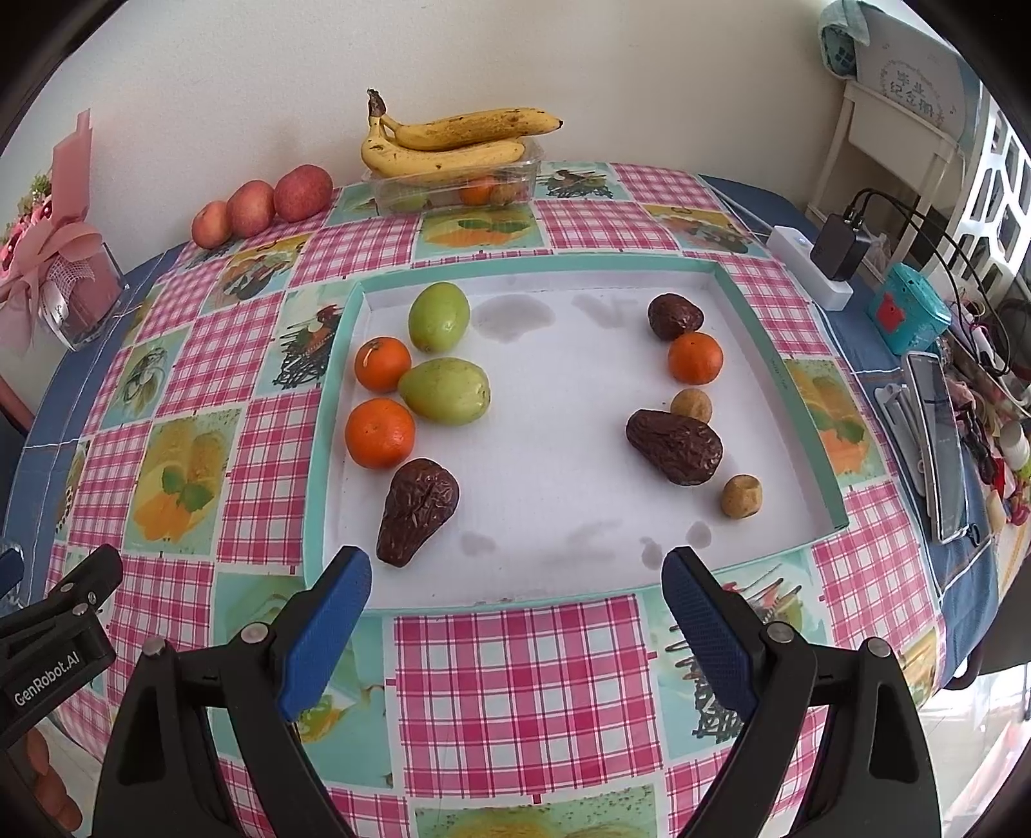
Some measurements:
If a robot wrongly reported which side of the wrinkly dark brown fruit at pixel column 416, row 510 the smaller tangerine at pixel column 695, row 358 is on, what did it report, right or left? left
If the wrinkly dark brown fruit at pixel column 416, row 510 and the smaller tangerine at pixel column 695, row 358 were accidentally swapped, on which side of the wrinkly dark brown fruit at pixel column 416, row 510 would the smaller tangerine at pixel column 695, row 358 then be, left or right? left
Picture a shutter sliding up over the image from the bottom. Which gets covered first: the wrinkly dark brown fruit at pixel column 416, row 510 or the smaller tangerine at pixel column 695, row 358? the wrinkly dark brown fruit
